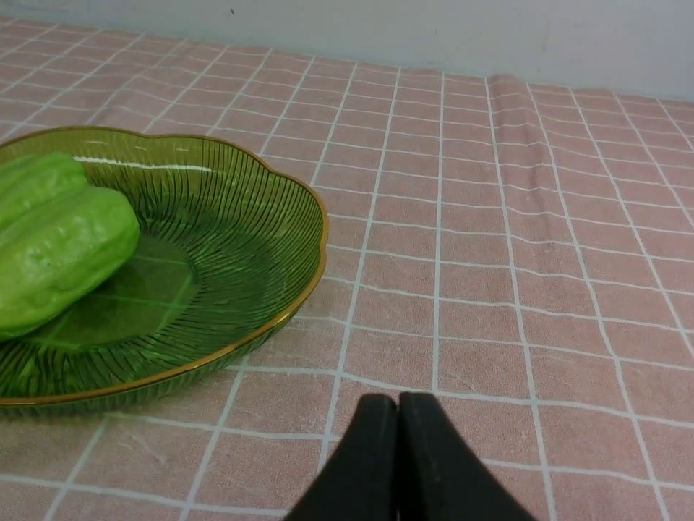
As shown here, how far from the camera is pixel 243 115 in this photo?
0.596 metres

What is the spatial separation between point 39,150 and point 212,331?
185 mm

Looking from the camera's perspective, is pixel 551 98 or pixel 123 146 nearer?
pixel 123 146

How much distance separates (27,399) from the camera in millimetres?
257

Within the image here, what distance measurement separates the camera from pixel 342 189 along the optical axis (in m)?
0.495

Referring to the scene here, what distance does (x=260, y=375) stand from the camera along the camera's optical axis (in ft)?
1.068

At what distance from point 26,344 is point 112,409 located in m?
0.069

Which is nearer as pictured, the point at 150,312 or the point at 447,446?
the point at 447,446

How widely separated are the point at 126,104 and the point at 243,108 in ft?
0.327

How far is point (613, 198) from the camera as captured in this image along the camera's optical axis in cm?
50.9

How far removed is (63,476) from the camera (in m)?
0.272

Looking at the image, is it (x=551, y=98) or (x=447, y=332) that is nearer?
(x=447, y=332)

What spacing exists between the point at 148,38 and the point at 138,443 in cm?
56.6

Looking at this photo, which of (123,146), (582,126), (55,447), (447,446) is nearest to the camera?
(447,446)

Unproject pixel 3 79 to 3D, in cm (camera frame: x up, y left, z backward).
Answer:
(16.1, 30.4, -60.3)

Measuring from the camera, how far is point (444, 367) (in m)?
0.339

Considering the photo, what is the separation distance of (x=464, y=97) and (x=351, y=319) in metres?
0.384

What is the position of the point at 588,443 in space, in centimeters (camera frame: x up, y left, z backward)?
(-8.6, -11.3, -30.2)

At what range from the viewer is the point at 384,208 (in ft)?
1.568

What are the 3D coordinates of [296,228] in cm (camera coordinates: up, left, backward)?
(1.9, 3.1, -39.7)

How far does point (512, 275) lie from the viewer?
41.5 centimetres

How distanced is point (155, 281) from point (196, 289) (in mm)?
26

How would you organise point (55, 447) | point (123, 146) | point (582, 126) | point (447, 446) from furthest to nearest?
point (582, 126)
point (123, 146)
point (55, 447)
point (447, 446)
